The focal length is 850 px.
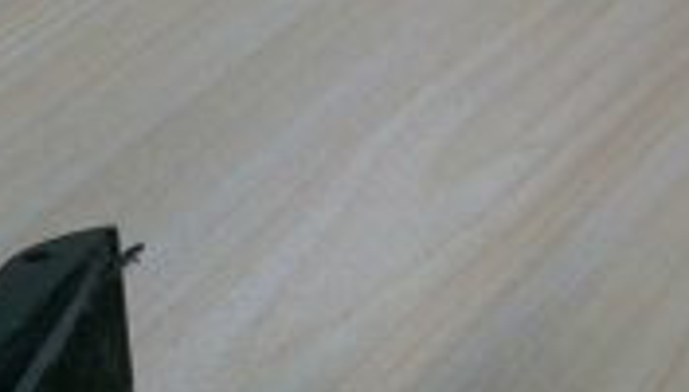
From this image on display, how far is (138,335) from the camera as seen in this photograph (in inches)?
5.26

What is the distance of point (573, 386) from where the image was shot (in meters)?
0.134

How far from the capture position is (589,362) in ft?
0.449

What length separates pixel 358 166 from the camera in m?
0.153

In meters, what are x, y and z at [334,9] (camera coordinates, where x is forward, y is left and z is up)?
(0.172, 0.002, 0.037)

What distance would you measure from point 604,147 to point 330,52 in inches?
2.19

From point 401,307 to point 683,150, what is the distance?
0.214 ft

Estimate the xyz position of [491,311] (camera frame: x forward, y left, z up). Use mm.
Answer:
(140, -24, -19)

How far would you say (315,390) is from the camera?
131 millimetres

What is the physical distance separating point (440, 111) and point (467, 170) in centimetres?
1.4

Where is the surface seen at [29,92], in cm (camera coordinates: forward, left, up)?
(15.6, 5.7, 1.9)

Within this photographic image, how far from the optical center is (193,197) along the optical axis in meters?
0.147

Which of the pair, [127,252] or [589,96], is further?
[589,96]

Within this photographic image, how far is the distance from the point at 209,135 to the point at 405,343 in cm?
5.2

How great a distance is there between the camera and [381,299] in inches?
5.50

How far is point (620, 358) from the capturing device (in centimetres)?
13.7

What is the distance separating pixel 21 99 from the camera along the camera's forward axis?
0.508ft

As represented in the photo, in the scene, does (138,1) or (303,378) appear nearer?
(303,378)

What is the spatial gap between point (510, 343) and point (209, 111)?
0.222ft

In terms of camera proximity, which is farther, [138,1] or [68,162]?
[138,1]
